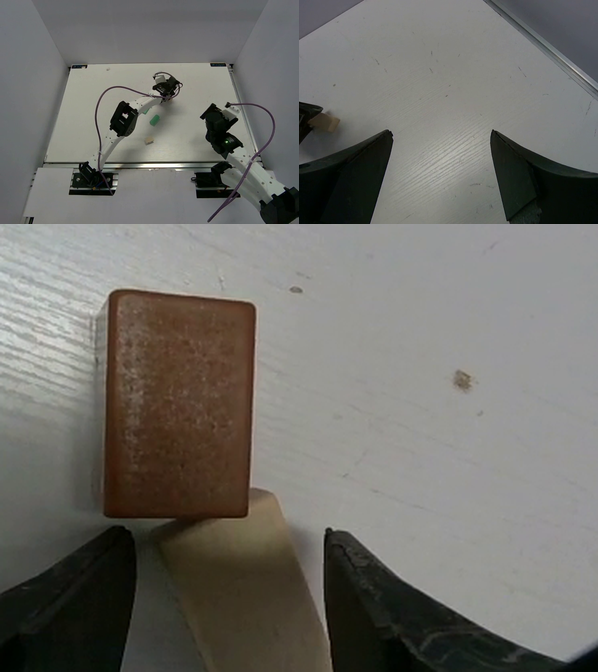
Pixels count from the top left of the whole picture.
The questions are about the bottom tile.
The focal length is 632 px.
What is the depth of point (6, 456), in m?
0.140
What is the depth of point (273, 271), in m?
0.155
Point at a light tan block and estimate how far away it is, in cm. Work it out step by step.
Location: (257, 643)
Opposite edges: (197, 646), (311, 598)
Apparent size = √((311 - 197)² + (646 - 598)²) = 124 px
True size ≈ 2.9 cm
Depth = focal length · true size / apparent size = 632 · 2.9 / 124 = 14.8 cm
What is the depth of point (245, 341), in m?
0.125
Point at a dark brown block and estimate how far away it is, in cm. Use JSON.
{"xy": [177, 388], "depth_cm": 12.2}
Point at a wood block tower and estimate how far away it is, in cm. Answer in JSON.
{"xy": [180, 467], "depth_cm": 12.4}
